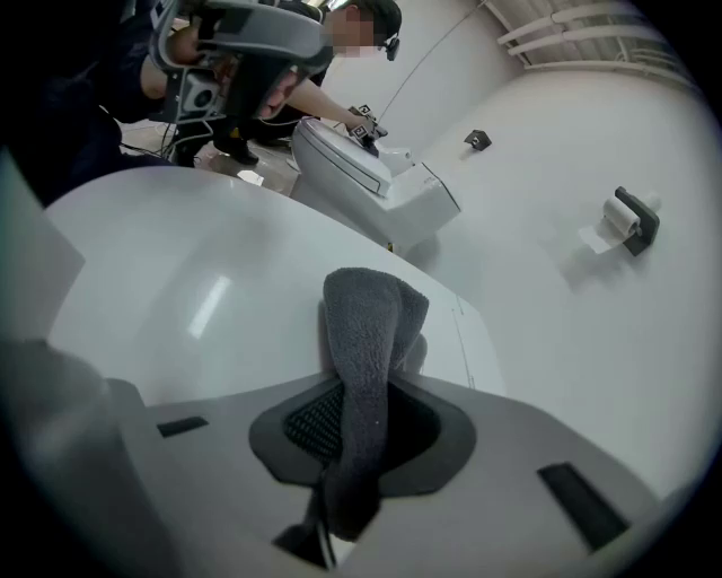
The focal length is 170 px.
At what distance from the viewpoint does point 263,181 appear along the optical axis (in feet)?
2.651

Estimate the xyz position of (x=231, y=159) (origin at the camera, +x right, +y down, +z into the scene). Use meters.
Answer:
(-0.779, -0.754, 0.718)

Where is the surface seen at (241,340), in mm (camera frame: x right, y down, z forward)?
(-69, 30, 82)

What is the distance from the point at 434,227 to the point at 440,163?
1.105 meters

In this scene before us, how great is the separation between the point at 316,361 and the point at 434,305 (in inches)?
7.86

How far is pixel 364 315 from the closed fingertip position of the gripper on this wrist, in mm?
36

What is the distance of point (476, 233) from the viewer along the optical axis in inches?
26.30

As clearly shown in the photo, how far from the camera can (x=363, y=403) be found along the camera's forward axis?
8.1 cm

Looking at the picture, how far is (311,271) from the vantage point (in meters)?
0.137

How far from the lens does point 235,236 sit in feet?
0.350

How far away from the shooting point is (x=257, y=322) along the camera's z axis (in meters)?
0.093

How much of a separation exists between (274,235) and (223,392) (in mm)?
117

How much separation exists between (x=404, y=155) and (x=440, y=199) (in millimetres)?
1025

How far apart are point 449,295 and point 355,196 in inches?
20.04

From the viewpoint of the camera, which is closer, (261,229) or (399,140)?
(261,229)

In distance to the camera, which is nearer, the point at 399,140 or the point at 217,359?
the point at 217,359

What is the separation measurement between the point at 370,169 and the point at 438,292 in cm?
51.8

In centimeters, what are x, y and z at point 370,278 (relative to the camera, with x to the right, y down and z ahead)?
(0.5, -0.6, 11.7)

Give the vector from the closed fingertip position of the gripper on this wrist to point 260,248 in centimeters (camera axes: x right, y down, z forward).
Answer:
(-7.1, -8.2, 1.0)

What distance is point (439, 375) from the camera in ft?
0.578

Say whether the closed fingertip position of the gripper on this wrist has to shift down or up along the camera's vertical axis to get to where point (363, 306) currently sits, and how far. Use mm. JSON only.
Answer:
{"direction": "up", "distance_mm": 41}

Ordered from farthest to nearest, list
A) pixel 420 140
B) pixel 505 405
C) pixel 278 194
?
pixel 420 140
pixel 278 194
pixel 505 405

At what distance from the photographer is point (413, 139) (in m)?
1.660

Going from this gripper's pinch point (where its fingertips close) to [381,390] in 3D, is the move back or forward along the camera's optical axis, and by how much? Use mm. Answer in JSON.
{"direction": "back", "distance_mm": 20}

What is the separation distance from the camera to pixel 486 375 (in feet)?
0.829

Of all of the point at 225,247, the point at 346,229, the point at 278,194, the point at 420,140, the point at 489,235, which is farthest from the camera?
the point at 420,140
